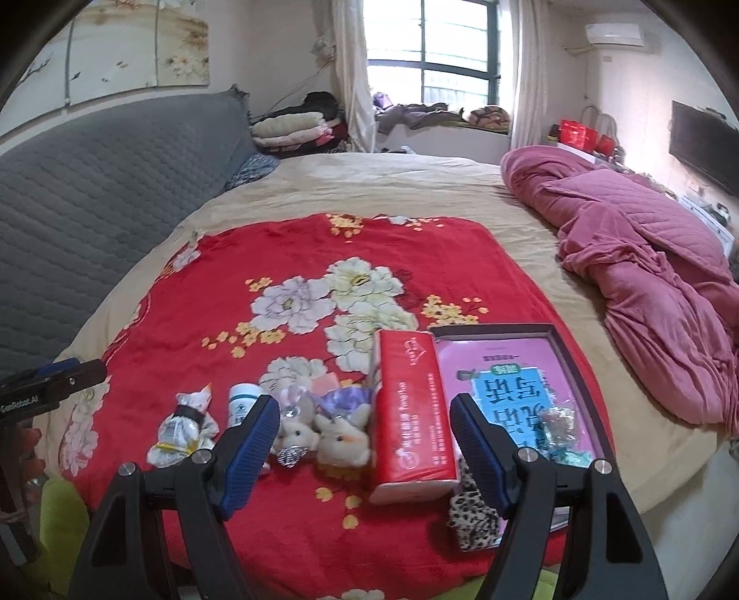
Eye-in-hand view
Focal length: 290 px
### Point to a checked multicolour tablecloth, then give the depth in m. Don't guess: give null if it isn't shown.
null

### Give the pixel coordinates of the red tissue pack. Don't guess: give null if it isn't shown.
x=409, y=410

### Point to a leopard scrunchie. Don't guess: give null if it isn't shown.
x=470, y=513

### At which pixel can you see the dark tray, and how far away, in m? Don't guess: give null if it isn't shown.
x=566, y=366, 0.354 meters

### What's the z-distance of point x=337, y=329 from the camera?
About 0.440 meters.

